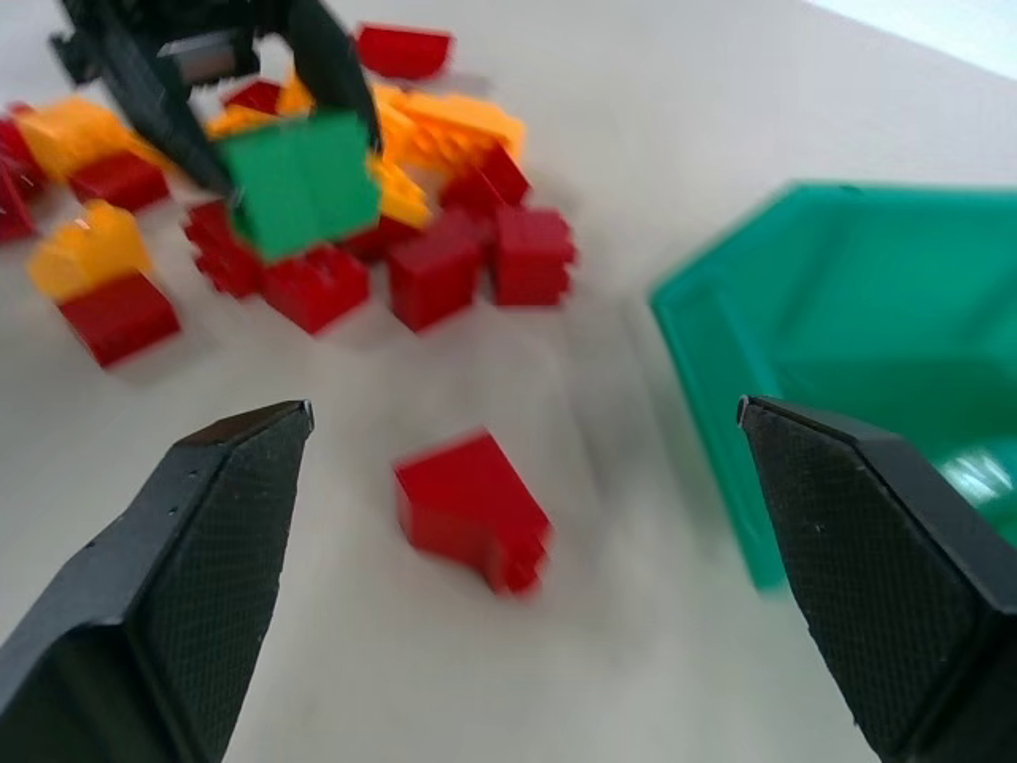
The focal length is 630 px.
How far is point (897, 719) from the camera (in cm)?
6.5
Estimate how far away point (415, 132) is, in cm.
30.3
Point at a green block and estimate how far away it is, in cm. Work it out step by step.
Location: (309, 191)
Endpoints: (240, 199), (365, 171)
Apparent size = sqrt((365 - 240)^2 + (199 - 171)^2) = 128 px
True size ≈ 4.1 cm
Distance = focal length * true size / apparent size = 630 * 4.1 / 128 = 20.2 cm
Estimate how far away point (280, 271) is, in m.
0.24
